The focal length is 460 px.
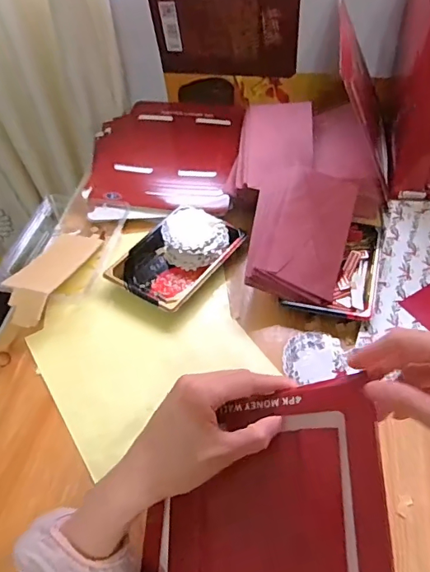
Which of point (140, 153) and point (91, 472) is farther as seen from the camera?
point (140, 153)

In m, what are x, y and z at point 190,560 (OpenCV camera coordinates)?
(-0.018, 0.211, 0.341)

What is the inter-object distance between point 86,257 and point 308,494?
1.383 feet

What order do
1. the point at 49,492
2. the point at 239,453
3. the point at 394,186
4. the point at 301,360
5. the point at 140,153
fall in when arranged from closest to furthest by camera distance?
the point at 239,453, the point at 49,492, the point at 301,360, the point at 394,186, the point at 140,153

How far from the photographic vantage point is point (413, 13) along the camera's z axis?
2.111 ft

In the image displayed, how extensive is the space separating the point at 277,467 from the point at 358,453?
0.219ft

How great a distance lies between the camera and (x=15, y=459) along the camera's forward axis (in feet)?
1.496

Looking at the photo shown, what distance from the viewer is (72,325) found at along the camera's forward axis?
56.3cm

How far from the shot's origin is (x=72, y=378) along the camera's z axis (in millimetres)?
516

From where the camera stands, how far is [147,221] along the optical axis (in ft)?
2.213

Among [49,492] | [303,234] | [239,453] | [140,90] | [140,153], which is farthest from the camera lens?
[140,90]

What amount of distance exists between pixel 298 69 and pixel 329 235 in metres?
0.375

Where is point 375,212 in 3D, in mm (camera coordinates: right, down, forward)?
(230, -103, 649)

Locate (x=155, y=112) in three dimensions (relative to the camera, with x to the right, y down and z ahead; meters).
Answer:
(-0.098, -0.293, 0.825)

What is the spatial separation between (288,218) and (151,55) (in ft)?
1.443

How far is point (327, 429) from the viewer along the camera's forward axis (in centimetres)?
32.7

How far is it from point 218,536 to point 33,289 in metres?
0.352

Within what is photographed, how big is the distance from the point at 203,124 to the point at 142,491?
2.094ft

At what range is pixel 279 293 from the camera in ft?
1.753

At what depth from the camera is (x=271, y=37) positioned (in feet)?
2.550

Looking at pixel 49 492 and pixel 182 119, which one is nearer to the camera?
pixel 49 492

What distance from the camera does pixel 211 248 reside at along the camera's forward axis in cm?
60.0

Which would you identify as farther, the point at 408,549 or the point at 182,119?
the point at 182,119
